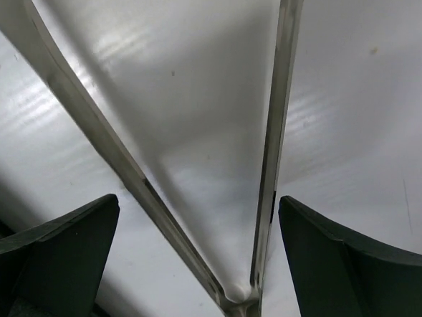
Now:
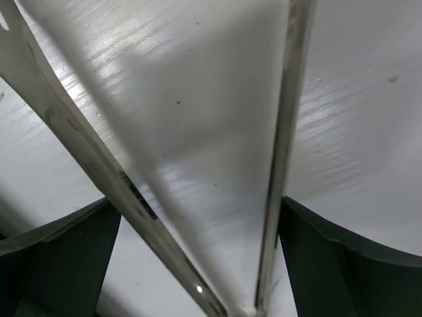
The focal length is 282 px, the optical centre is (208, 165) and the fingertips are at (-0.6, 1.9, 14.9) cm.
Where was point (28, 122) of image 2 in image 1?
[30, 102]
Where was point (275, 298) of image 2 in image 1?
[269, 272]
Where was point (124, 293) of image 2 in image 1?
[120, 278]
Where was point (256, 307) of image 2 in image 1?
[251, 285]
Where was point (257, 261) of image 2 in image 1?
[252, 238]
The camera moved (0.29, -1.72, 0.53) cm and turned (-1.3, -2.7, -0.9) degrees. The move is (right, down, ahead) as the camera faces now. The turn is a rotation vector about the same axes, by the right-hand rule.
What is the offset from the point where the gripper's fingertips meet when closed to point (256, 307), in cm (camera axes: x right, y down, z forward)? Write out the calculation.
Match in image 1: (251, 285)
Lens distortion: small
Without the rotation = (251, 285) rotated by (1.3, 2.7, 0.9) degrees = (262, 279)
Shift in y = 279 - 307 = -28 px
Pixels from centre = 279 - 165 = 114 px
Depth = (focal length * move down - pixels from centre * move ahead) / shift = (282 * (-1.72) - 114 * 0.53) / (-28) = (-485.04 - 60.42) / (-28) = -545.46 / (-28) = 19.5 cm
Right of the camera = (x - centre x) * depth / focal length = (256 - 208) * 19.5 / 282 = 3.3 cm
Down from the camera = (y - centre y) * depth / focal length = (307 - 165) * 19.5 / 282 = 9.8 cm
From the fingertips = (right, down, depth) - fingertips = (3.3, 9.8, 19.5) - (-0.6, 1.9, 14.9) = (3.9, 7.9, 4.6) cm
Is that point where the fingertips would close? no
